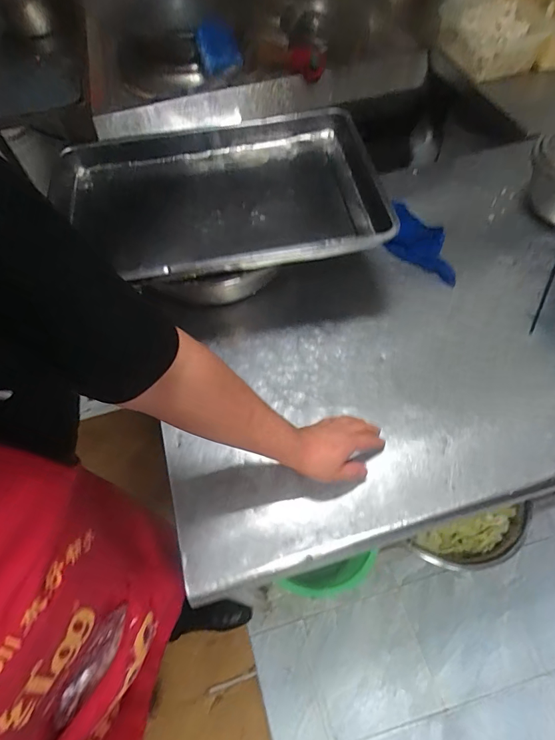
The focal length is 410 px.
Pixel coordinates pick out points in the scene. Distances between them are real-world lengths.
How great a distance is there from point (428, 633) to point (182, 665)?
71.3 centimetres

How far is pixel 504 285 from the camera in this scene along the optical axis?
811 millimetres

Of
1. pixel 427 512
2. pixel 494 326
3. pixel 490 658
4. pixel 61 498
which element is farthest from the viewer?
pixel 490 658

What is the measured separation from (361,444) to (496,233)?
61.1 centimetres

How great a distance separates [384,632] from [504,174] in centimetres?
125.2

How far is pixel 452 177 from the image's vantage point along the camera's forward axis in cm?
95.6

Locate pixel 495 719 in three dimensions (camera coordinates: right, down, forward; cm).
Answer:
(57.6, 92.2, 108.9)

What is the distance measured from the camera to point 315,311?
2.739 feet

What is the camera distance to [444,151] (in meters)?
1.451

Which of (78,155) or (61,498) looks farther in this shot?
(78,155)

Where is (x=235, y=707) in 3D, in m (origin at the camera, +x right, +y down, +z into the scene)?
(-0.116, 0.925, 1.129)

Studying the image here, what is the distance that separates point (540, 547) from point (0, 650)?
1438mm

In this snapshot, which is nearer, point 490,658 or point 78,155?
point 78,155

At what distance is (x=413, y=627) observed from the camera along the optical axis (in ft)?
3.941

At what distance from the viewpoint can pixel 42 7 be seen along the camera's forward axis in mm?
1409

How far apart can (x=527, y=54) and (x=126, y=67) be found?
1255 millimetres

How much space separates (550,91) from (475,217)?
1.799 feet

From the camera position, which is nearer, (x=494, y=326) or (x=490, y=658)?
(x=494, y=326)

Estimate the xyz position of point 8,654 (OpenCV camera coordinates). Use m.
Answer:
(-0.192, 0.202, 0.293)

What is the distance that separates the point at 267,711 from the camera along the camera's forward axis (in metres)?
1.121

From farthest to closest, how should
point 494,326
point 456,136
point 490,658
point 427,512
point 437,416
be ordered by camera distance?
point 456,136 → point 490,658 → point 494,326 → point 437,416 → point 427,512

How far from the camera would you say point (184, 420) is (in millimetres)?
444

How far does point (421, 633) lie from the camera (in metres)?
1.192
